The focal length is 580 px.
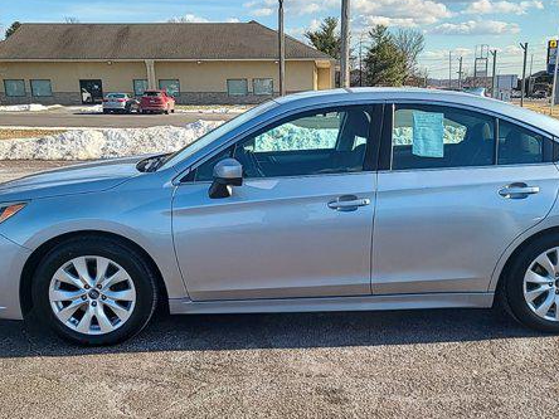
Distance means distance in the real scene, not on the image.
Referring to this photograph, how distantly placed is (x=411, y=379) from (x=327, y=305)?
31.6 inches

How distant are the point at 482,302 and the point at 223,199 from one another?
196cm

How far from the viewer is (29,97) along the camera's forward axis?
2066 inches

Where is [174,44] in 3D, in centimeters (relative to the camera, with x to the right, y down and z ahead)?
(-887, -1398, 5124)

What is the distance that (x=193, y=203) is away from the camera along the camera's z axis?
12.6 feet

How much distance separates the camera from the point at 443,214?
3825mm

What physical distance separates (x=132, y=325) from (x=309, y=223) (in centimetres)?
139

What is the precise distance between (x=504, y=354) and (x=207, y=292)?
205cm

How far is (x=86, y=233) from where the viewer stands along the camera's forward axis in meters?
3.93

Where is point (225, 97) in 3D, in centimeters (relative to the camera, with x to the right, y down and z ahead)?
(-450, -950, 5067)

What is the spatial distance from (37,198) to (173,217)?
0.92 metres

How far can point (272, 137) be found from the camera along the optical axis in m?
4.16

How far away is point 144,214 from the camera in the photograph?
385 centimetres

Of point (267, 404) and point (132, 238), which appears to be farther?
point (132, 238)

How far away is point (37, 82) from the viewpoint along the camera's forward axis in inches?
2061

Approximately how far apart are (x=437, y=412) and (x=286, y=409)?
83 cm

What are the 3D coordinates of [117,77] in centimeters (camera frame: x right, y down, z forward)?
(-1380, -1127, 5180)

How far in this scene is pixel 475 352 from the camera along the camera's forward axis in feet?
12.4

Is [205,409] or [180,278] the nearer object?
[205,409]

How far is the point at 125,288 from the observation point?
13.0 feet
